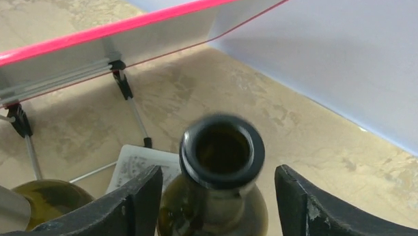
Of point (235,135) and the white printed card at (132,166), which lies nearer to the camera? Point (235,135).
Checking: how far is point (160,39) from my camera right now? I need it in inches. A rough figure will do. 11 in, roughly.
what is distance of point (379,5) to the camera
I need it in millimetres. 314 mm from the camera.
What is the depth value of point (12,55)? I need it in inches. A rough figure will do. It's 7 in away.
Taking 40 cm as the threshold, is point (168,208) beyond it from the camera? no
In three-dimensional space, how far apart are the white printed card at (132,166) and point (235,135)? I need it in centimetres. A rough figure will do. Best guess: 32 cm.
